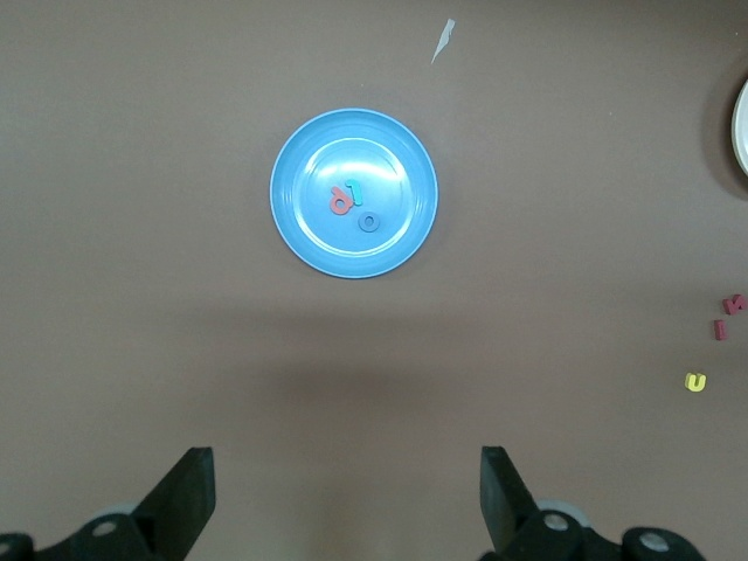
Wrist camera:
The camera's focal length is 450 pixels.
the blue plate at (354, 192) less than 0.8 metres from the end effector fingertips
Yes.
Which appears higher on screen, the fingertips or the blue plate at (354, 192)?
The blue plate at (354, 192).
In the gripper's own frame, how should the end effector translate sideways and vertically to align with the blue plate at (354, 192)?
Left 0.018 metres, up 0.141 metres.
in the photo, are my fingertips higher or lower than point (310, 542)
Higher.
